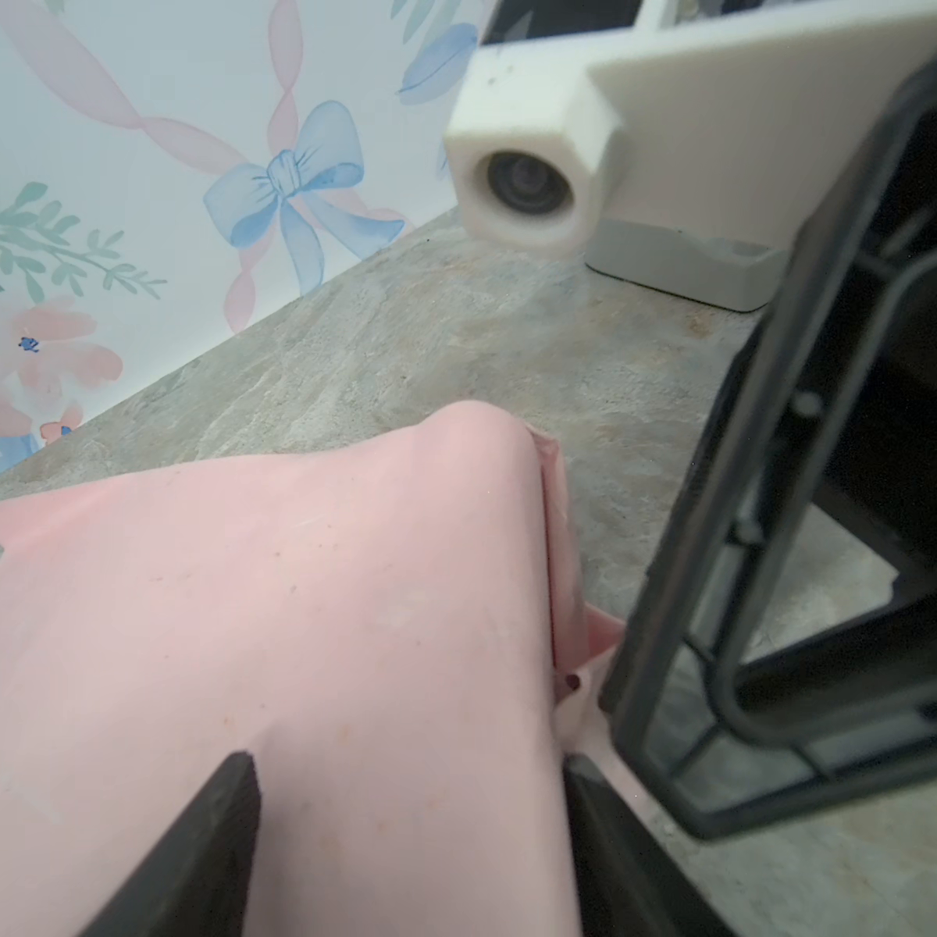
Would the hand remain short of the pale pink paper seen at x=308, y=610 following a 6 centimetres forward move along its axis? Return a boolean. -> false
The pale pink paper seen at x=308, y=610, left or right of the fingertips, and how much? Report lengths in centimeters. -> 2.3 to the left
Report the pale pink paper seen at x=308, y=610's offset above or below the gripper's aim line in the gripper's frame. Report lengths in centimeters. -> 0.8 up
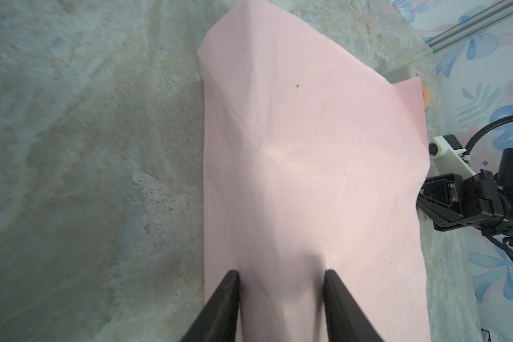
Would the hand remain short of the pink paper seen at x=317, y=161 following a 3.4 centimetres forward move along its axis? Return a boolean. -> false
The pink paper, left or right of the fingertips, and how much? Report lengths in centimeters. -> 1.7 to the right
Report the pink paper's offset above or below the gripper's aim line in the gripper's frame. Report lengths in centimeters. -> 4.5 up
